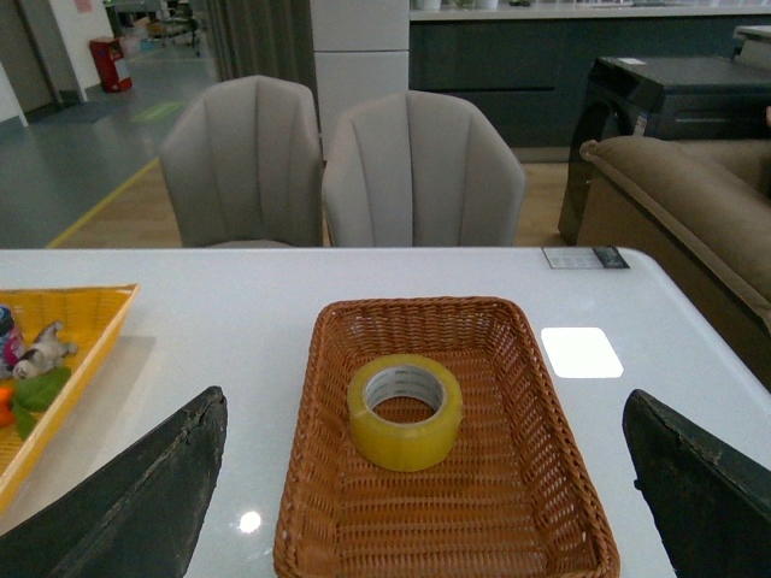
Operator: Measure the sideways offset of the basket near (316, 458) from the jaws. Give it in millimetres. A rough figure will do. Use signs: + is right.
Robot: -70
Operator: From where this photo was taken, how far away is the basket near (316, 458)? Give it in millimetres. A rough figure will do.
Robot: 426
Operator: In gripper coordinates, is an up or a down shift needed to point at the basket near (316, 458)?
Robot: down
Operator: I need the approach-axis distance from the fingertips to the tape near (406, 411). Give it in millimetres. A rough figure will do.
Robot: 309
